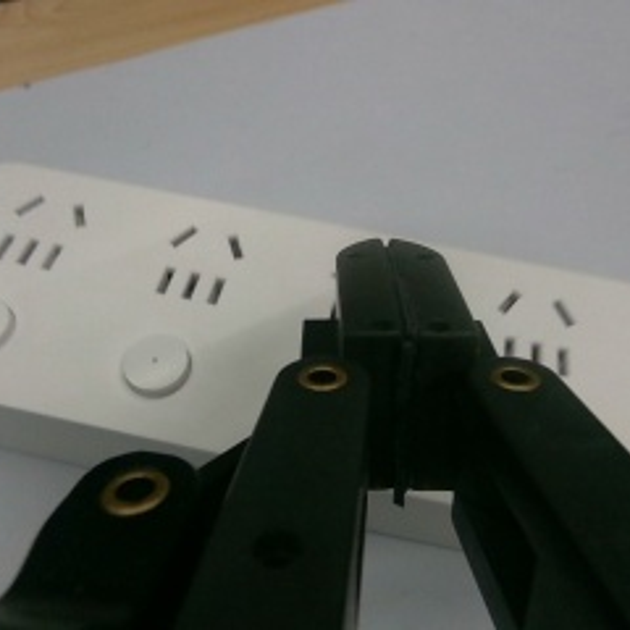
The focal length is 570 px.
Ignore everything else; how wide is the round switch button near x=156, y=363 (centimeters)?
~1.5 cm
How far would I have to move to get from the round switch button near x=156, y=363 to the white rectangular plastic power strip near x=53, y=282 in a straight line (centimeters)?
~3.6 cm
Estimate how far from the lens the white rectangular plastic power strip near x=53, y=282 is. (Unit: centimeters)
~13.6 cm
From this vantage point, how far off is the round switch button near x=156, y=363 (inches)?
~4.9 in
